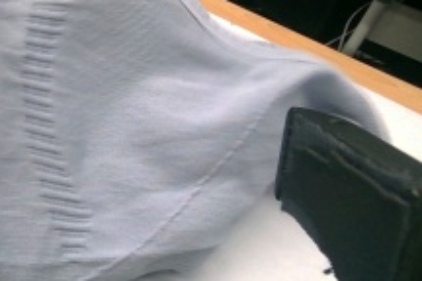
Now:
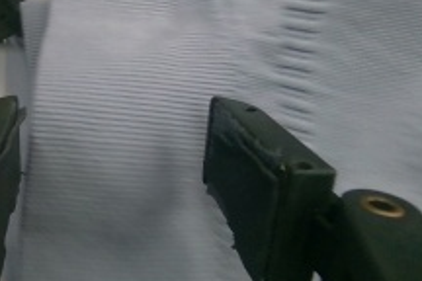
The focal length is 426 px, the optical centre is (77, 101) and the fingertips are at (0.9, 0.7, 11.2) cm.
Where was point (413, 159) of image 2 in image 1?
[133, 138]
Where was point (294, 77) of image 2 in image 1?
[37, 80]
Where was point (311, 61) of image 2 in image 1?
[52, 69]
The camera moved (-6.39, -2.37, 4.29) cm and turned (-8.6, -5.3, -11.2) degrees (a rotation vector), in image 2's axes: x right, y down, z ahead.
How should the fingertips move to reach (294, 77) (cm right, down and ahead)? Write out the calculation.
Same point in image 1: (37, 80)
Lens distortion: small
Corrected for the turn = (37, 80) rotated by (8.6, 5.3, 11.2) degrees = (87, 12)
Shift in x = 87 - 294 = -207 px
Pixels from centre = 87 - 77 = 10 px
Depth = (focal length * move right - pixels from centre * move ahead) / shift = (426 * (-6.39) - 10 * 4.29) / (-207) = (-2722.14 - 42.9) / (-207) = -2765.04 / (-207) = 13.4 cm
Right of the camera = (x - centre x) * depth / focal length = (294 - 77) * 13.4 / 426 = 6.8 cm
Down from the camera = (y - centre y) * depth / focal length = (77 - 101) * 13.4 / 426 = -0.8 cm
Offset = (right, down, depth) - fingertips = (6.8, -0.8, 13.4) - (0.9, 0.7, 11.2) = (5.9, -1.5, 2.2) cm
Between the fingers? no
